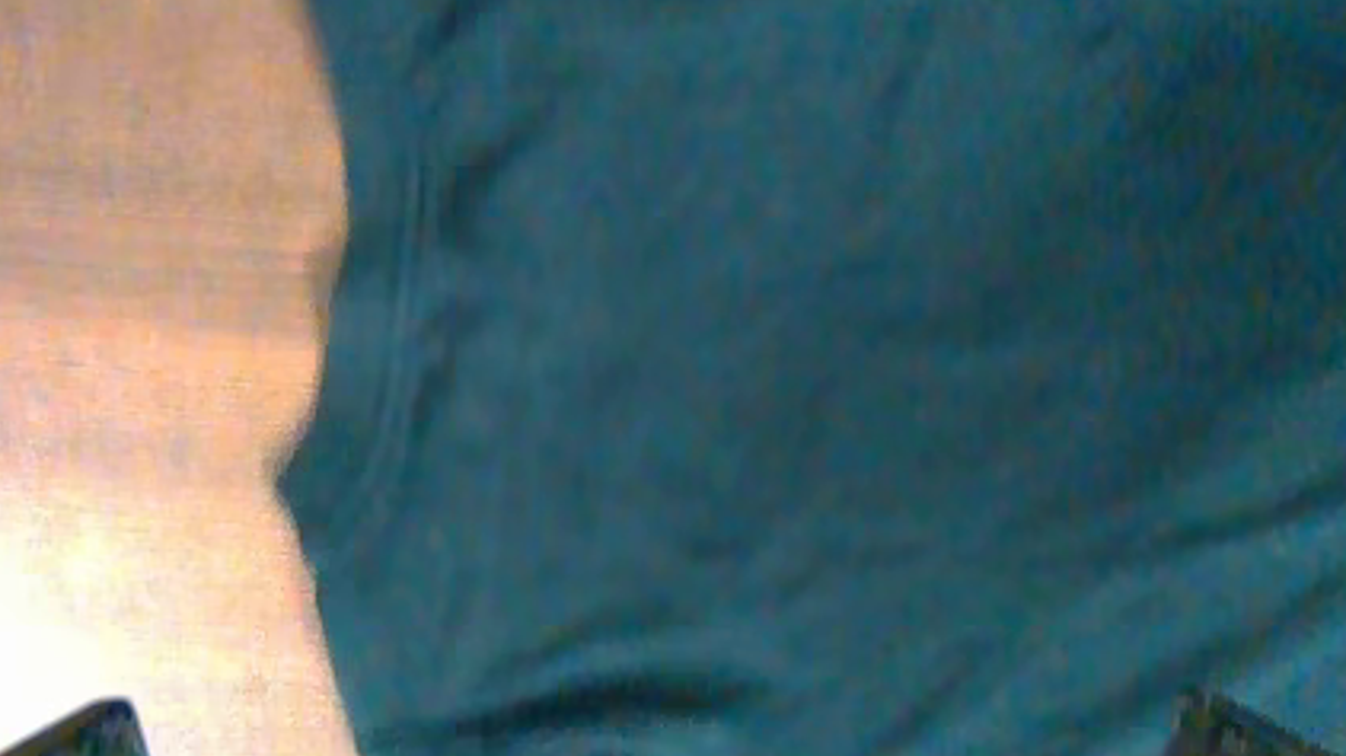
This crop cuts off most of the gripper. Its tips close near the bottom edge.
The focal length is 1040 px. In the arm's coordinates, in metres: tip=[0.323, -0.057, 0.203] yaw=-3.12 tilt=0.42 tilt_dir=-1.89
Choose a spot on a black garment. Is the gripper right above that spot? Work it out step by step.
Black garment: pixel (1012, 288)
Going straight down, the gripper lands at: (551, 454)
Gap right in the image ≈ 0.144 m
Gap up in the image ≈ 0.053 m
Image right, in the arm's axes = (cos(yaw), sin(yaw)) = (cos(-3.12), sin(-3.12)) = (-1.000, -0.022)
Image up, in the arm's axes = (-sin(yaw), cos(yaw)) = (0.022, -1.000)
Move = gap right × image right + gap up × image up = 0.144 × (-1.000, -0.022) + 0.053 × (0.022, -1.000) = (-0.143, -0.056) m
New position = tip + move = (0.323, -0.057) + (-0.143, -0.056) = (0.180, -0.113) m
Length of the move = √((-0.143)² + (-0.056)²) = 0.154 m
Lined up (within 0.02 m)? 0.154 ≥ 0.02, so no
